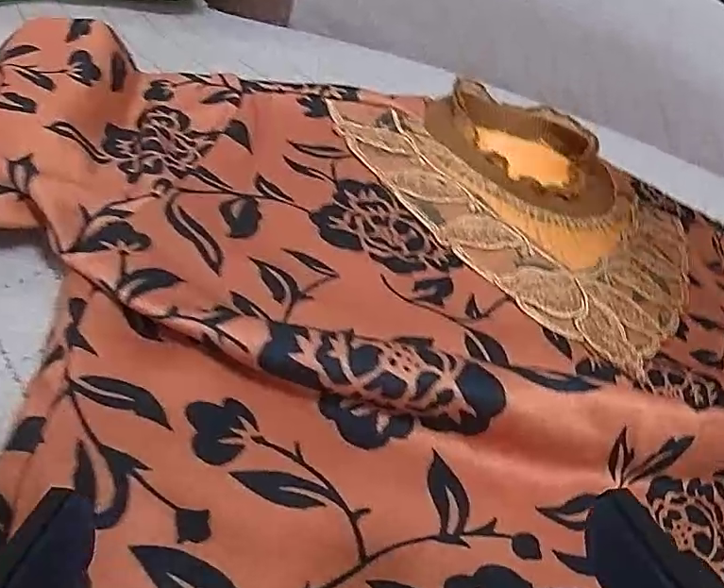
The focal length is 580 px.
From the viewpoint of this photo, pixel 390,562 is 0.157 meters away.
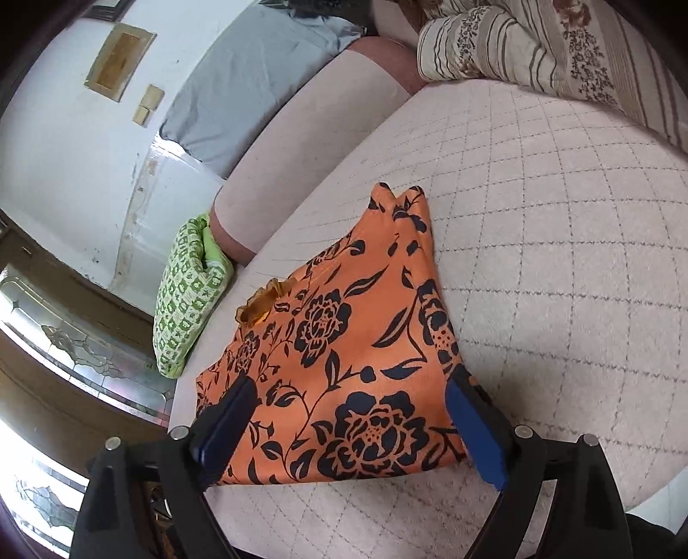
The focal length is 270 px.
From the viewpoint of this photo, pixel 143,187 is 0.823 meters away.
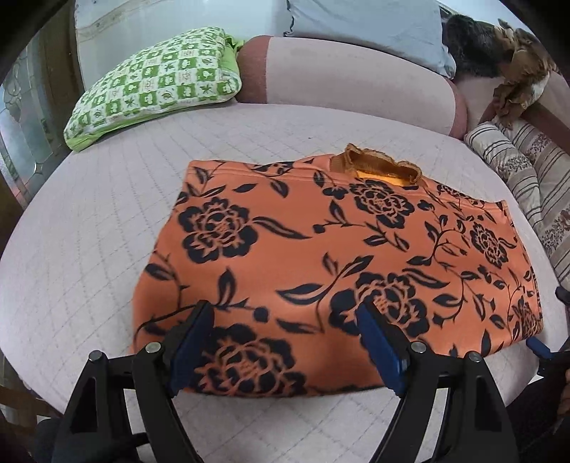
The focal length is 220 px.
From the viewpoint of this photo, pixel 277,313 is 0.146 meters away.
